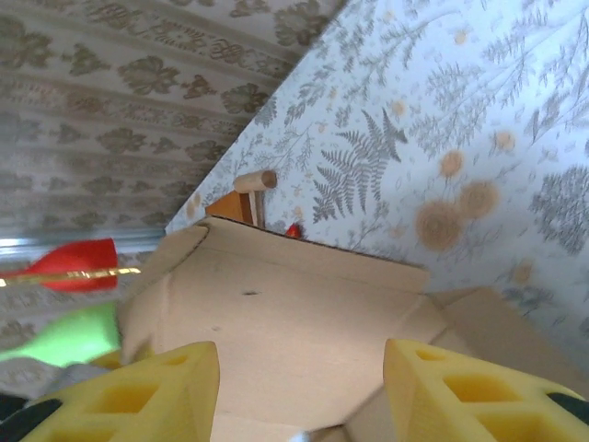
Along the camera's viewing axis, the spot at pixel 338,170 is 418 mm out.
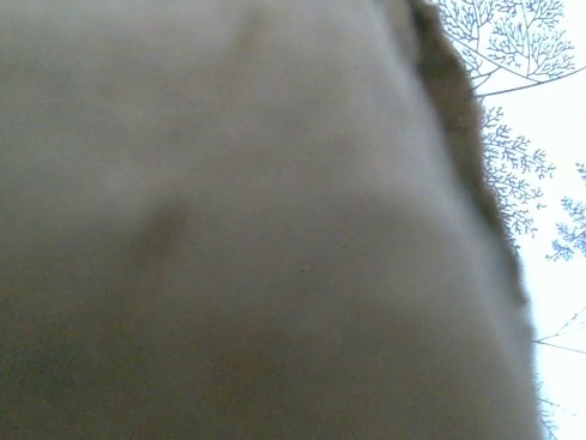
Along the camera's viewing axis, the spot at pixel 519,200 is 151 mm out.
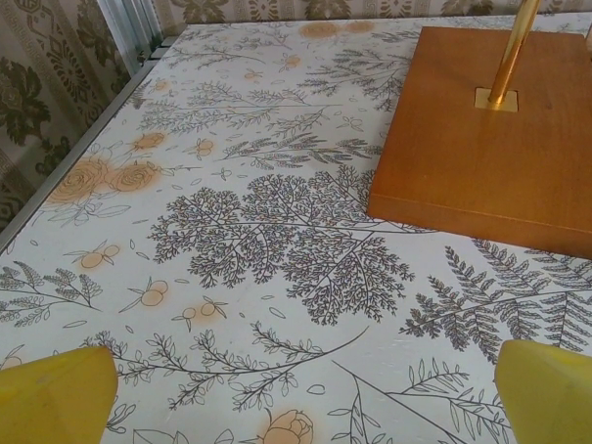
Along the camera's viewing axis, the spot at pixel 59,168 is 267 mm out.
